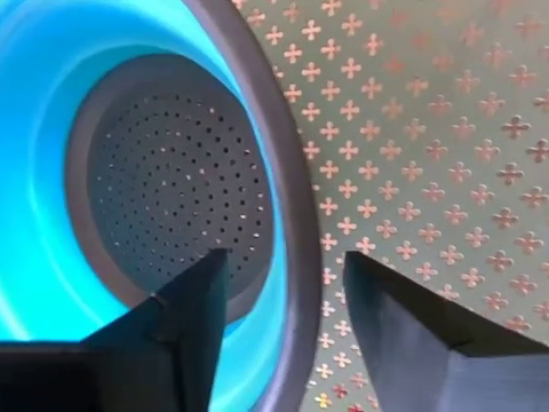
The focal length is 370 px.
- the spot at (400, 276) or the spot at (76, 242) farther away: The spot at (76, 242).
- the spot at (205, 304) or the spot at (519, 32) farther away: The spot at (519, 32).
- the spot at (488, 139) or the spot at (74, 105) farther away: The spot at (74, 105).
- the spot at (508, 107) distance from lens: 0.124 m.
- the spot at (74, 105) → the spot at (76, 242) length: 0.075 m.
